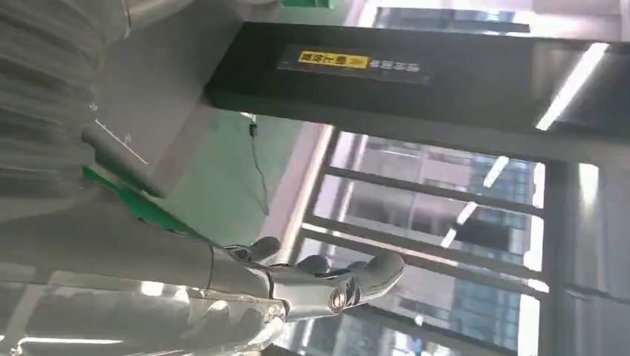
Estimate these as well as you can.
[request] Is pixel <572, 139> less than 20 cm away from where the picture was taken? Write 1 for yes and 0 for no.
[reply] 0
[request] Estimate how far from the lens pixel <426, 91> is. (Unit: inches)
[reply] It's about 14.4 in away.
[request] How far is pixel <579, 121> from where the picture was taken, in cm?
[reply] Somewhere near 31.7 cm.
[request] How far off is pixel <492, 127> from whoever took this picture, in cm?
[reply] 33.1 cm.
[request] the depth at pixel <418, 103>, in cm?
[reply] Maybe 36.0 cm.
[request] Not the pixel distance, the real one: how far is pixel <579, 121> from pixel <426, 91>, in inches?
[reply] Roughly 6.0 in in a straight line.
